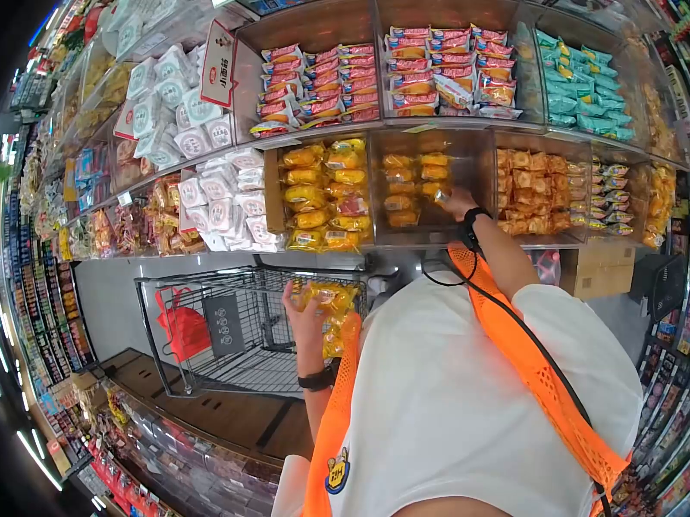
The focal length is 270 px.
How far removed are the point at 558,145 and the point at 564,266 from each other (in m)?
0.483

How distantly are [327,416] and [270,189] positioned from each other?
49.6 cm

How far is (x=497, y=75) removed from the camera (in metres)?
0.393

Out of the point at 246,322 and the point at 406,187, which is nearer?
the point at 406,187

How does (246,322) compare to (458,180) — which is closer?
(458,180)

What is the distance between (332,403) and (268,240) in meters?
0.468

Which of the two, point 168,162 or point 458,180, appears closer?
point 168,162

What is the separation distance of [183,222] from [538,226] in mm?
1021

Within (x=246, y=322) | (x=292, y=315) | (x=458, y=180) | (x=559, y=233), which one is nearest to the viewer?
(x=292, y=315)

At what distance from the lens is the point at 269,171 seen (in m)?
0.598

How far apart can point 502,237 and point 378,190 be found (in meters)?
0.410

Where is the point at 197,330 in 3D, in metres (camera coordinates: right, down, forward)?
(-0.551, 0.262, 0.848)

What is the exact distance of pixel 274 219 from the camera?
63.4cm

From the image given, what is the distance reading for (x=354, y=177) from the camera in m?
0.618

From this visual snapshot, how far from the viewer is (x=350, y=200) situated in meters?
0.628

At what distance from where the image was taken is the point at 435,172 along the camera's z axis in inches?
27.98

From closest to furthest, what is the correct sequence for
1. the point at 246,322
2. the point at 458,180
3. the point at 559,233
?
1. the point at 559,233
2. the point at 458,180
3. the point at 246,322

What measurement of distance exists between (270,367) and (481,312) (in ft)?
2.992

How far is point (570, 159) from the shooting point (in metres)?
0.559

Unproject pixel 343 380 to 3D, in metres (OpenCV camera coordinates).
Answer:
(-0.007, 0.201, 0.407)

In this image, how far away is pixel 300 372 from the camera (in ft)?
1.522

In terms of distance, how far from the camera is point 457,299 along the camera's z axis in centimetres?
42.9

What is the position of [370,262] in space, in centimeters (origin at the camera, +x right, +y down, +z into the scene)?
(12.7, 1.9, 134.0)
